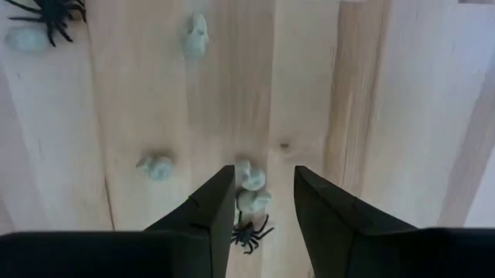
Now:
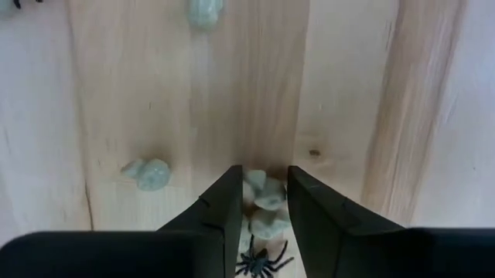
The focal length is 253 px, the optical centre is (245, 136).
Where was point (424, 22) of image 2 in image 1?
[357, 48]
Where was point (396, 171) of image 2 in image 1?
[346, 156]
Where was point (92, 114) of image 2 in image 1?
[110, 124]
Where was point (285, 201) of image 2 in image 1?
[264, 181]
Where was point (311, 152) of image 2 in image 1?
[281, 145]
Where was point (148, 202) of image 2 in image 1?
[157, 191]
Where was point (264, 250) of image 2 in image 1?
[250, 223]
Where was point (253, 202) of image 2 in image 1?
[240, 185]
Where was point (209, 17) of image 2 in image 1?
[200, 50]
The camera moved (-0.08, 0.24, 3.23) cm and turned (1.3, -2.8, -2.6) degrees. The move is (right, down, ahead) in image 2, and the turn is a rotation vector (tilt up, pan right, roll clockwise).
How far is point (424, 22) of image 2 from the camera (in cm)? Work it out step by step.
In image 1: (357, 48)
Lens distortion: small
Corrected for the turn = (357, 48) rotated by (-1.3, 2.8, 2.6) degrees = (375, 58)
Disparity in x = 375 − 424 = -49 px
Pixels from centre = 375 − 245 = 130 px
Depth = (focal length × move right − pixels from centre × move ahead) / disparity = (253 × (-0.08) − 130 × 3.23) / (-49) = (-20.24 − 419.9) / (-49) = -440.14 / (-49) = 9.0 cm
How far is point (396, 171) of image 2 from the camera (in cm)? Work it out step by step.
In image 1: (346, 156)
Lens distortion: small
Corrected for the turn = (346, 156) rotated by (-1.3, 2.8, 2.6) degrees = (360, 167)
Disparity in x = 360 − 396 = -36 px
Pixels from centre = 360 − 245 = 115 px
Depth = (focal length × move right − pixels from centre × move ahead) / disparity = (253 × (-0.08) − 115 × 3.23) / (-36) = (-20.24 − 371.45) / (-36) = -391.69 / (-36) = 10.9 cm
